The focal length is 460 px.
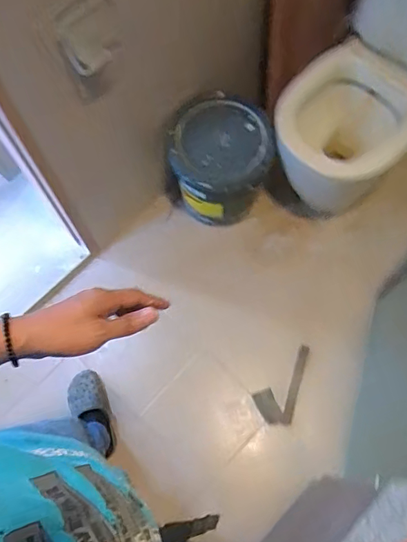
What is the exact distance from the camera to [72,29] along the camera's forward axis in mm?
1034

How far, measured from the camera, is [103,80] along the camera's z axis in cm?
117.5

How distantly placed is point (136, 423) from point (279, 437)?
459mm

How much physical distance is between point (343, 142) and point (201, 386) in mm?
926

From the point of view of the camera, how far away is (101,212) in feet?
5.327

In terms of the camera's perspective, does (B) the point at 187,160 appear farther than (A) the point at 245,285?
No

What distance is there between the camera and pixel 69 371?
1430 mm

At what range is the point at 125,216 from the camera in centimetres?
165.9

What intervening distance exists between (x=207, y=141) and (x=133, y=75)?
0.264 meters

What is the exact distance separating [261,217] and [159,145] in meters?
0.406

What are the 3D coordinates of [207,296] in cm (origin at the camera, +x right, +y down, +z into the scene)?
(1.4, 9.1, 157.4)

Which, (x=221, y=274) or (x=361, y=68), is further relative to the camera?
(x=221, y=274)

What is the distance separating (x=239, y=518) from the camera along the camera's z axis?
1262 millimetres

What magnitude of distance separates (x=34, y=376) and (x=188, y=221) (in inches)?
28.43

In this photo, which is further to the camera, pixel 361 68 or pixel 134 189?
pixel 134 189

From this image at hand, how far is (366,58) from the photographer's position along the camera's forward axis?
1387 millimetres

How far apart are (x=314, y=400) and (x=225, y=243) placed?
604 mm

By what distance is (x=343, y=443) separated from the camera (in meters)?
1.319

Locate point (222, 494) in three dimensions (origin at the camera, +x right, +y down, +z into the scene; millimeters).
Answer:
(58, 677, 1313)

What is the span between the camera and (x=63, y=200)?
1.558 m

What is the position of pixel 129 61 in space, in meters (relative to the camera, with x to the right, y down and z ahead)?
(-0.178, -0.499, 1.172)
